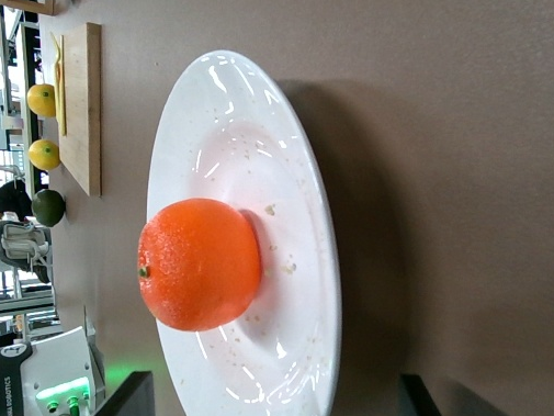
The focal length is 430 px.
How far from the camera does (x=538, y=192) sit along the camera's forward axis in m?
0.119

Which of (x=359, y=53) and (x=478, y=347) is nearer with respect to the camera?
(x=478, y=347)

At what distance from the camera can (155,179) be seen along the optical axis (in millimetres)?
310

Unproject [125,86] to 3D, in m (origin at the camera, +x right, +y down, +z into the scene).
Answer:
(-0.172, -0.139, 0.505)

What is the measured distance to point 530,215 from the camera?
121mm

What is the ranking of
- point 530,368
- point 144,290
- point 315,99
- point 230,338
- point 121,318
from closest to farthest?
point 530,368, point 315,99, point 144,290, point 230,338, point 121,318

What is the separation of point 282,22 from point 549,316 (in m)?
0.189

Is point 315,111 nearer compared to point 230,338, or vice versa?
point 315,111

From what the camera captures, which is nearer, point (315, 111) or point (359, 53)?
point (359, 53)

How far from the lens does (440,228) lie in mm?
148

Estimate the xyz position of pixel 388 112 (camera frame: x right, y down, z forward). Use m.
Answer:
(0.045, -0.038, 0.168)

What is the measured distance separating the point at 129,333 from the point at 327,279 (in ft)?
1.567

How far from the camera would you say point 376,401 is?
17.6cm

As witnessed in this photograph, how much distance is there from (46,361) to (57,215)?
393mm

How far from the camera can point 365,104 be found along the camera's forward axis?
7.03 inches

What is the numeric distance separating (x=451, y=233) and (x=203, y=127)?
169 mm

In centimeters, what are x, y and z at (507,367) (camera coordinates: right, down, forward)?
(7.3, 5.1, 12.7)

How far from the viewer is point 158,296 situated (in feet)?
0.734

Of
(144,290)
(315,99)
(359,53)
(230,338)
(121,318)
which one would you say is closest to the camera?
(359,53)

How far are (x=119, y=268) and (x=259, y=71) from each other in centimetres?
47.3

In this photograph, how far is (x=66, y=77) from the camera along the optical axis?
0.784 metres

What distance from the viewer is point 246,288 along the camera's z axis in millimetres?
230

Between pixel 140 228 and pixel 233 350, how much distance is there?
9.85 inches
